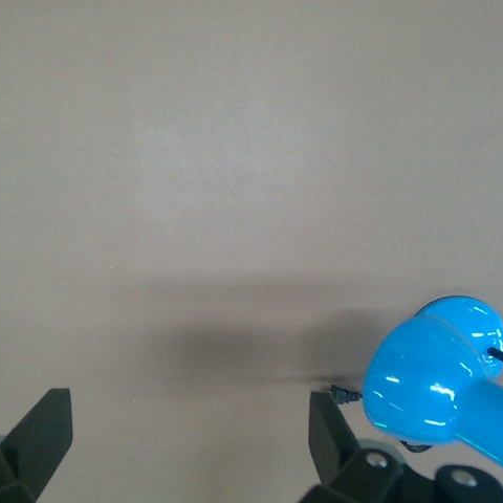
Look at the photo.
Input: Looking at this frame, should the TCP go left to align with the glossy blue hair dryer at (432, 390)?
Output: No.
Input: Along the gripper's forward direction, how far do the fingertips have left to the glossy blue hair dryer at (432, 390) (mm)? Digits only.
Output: 153
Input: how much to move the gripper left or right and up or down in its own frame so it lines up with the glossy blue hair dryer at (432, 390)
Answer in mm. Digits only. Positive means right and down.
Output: 183, 70
